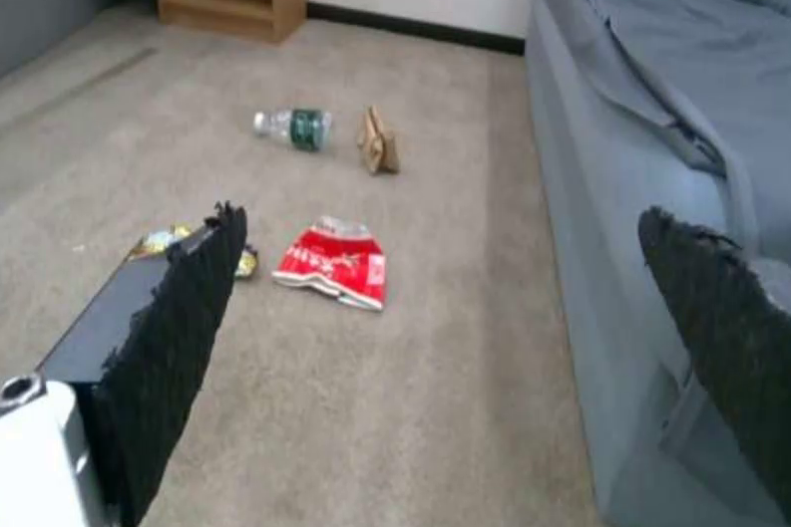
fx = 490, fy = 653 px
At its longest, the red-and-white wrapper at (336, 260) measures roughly 15.1cm.
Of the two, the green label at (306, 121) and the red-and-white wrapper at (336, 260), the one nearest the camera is the red-and-white wrapper.
